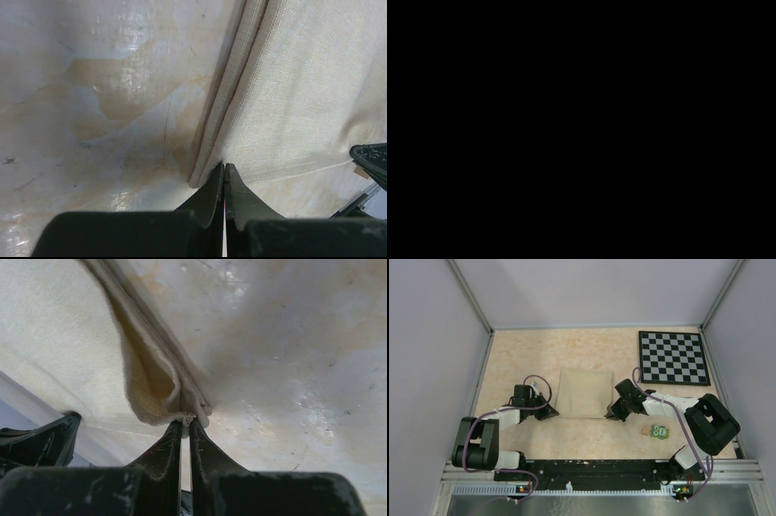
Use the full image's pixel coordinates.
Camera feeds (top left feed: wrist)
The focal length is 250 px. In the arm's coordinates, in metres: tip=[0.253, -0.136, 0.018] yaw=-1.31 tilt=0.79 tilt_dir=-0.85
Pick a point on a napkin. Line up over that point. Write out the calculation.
Napkin: pixel (299, 86)
Where the gripper would land: (219, 165)
Gap right in the picture ≈ 0.071 m
Gap up in the picture ≈ 0.035 m
Picture right, in the arm's axes = (cos(yaw), sin(yaw)) = (cos(-1.31), sin(-1.31)) = (0.258, -0.966)
Picture up, in the arm's axes = (-sin(yaw), cos(yaw)) = (0.966, 0.258)
Move = gap right × picture right + gap up × picture up = 0.071 × (0.258, -0.966) + 0.035 × (0.966, 0.258) = (0.052, -0.060) m
Goal = tip + move = (0.253, -0.136) + (0.052, -0.060) = (0.305, -0.196) m
Length of the move = √(0.052² + (-0.060)²) = 0.079 m
Lined up before the move (within 0.02 m)? 0.079 ≥ 0.02, so no
